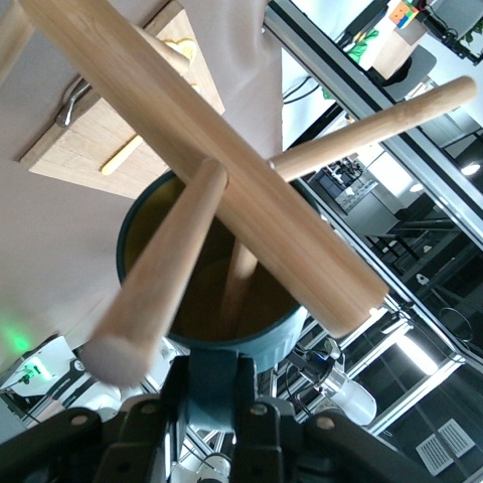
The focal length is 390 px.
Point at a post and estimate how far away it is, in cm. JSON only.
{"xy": [215, 171], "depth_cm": 11.6}
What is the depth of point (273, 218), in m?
0.120
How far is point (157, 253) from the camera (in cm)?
7.9
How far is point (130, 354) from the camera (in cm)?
6.1
